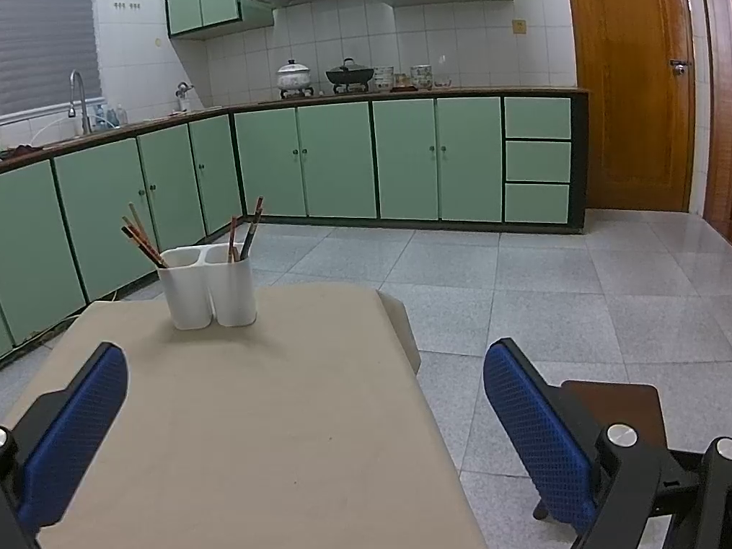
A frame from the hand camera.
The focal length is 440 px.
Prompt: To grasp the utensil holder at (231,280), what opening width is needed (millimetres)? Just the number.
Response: 73

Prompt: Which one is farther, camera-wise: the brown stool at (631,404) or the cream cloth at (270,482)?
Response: brown stool

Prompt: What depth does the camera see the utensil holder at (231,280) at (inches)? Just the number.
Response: 26.8

